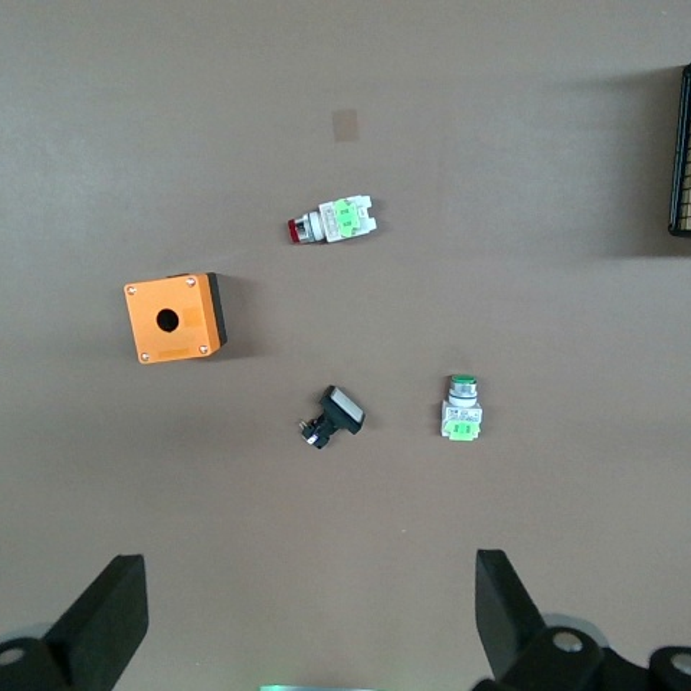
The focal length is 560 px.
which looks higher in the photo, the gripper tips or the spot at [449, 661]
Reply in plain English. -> In the photo, the gripper tips appear higher than the spot at [449, 661].
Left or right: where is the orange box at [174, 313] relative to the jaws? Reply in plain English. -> To bring the tool in line with the orange box at [174, 313], nudge it left.
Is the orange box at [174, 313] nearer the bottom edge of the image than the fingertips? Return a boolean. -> False.
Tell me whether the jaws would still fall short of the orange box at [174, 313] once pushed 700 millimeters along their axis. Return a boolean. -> False
